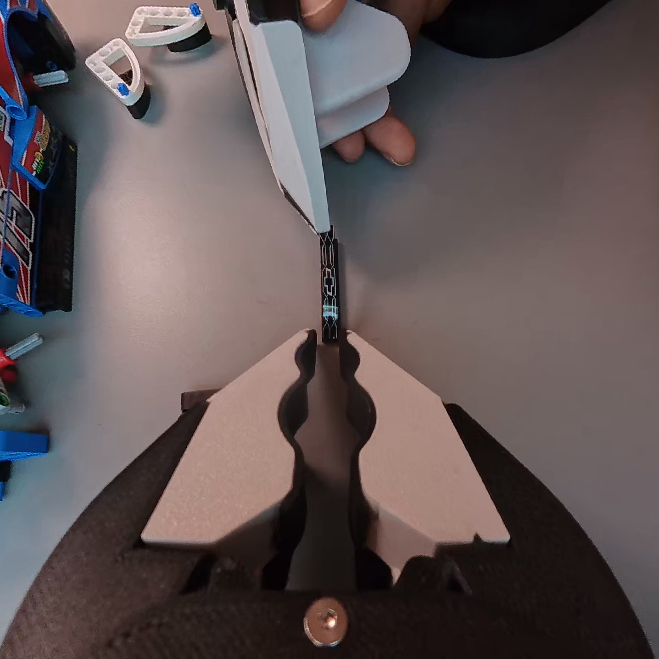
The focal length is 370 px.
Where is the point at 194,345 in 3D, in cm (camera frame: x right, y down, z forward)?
(-5.9, 0.9, 16.3)

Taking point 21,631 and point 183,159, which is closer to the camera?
point 21,631

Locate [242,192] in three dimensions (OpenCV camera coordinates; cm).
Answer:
(-4.2, -6.5, 19.0)

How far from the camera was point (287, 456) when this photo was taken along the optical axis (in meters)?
0.08

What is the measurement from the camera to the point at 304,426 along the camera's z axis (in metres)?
0.14

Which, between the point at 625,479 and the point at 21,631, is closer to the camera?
the point at 21,631

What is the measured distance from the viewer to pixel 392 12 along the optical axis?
17.4cm

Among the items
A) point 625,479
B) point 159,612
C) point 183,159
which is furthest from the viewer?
point 183,159

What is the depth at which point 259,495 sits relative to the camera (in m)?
0.07

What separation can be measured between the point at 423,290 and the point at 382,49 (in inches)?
3.51

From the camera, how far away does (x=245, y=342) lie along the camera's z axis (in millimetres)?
161

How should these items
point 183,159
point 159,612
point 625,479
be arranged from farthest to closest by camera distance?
point 183,159
point 625,479
point 159,612

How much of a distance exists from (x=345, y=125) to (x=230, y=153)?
6.3 centimetres

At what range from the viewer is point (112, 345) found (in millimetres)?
166

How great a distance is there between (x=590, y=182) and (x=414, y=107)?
0.296 feet

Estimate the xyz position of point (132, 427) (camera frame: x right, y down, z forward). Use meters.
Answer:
(-0.082, 0.043, 0.151)

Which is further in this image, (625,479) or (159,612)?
(625,479)

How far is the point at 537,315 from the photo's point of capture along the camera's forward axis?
15.4cm

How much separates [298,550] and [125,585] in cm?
8.9

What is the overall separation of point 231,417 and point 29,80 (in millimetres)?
224

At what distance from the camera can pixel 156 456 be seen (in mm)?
77

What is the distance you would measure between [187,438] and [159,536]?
0.079 feet

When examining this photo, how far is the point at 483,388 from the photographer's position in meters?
0.14
